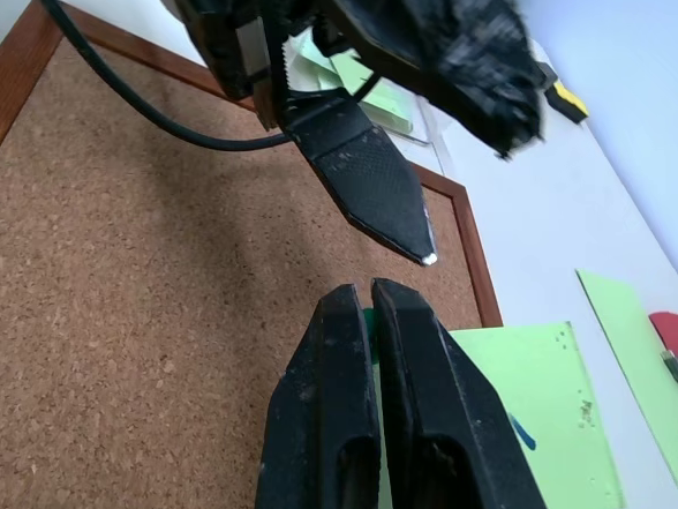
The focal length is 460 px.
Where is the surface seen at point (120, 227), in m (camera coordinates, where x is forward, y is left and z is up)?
(0.175, 0.085, 0.010)

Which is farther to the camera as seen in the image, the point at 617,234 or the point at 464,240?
the point at 617,234

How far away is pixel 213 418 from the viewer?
0.159 metres

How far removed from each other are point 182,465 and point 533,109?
143mm

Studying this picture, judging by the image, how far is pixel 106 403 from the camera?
14.2 centimetres

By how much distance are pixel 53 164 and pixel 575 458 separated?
20.3 cm

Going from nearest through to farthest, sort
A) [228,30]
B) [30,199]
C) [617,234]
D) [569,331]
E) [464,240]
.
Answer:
[228,30], [569,331], [30,199], [464,240], [617,234]

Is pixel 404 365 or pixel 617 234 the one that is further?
pixel 617 234

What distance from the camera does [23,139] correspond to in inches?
6.69

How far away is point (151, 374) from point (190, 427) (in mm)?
23

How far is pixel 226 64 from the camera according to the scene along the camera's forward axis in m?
0.131

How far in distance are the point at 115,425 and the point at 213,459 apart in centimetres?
3.4

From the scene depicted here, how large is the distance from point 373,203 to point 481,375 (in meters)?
0.075

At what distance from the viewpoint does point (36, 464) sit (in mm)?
124

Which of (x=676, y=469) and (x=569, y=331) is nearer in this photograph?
(x=569, y=331)

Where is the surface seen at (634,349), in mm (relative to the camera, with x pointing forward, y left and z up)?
(409, -261, -84)

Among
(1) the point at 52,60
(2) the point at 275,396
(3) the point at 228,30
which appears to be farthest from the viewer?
(1) the point at 52,60

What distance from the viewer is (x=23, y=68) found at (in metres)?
0.183

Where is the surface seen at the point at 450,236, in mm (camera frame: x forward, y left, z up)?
(311, -75, 12)

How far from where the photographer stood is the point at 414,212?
136 millimetres

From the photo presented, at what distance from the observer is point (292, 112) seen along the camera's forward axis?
0.147 meters

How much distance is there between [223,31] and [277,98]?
30 mm

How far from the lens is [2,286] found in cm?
14.1
